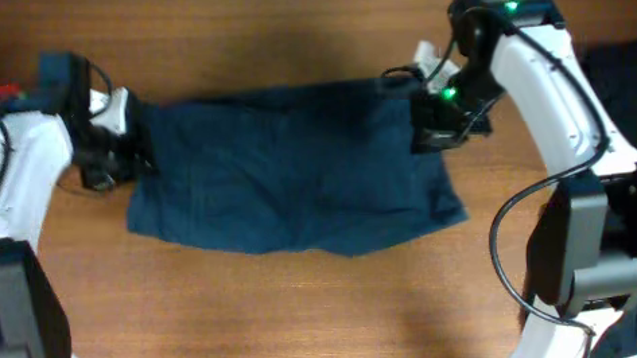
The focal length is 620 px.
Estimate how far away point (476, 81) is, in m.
0.70
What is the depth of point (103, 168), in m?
0.75
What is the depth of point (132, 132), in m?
0.79
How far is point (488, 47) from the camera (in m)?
0.63
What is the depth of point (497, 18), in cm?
61.3
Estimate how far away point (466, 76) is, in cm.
70.8
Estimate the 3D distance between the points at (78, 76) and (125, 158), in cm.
11.6
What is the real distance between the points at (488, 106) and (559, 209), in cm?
25.6
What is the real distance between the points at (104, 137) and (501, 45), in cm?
45.8
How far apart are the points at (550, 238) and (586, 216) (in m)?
0.04
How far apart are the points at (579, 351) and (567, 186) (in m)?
0.21
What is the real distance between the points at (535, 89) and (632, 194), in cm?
12.1
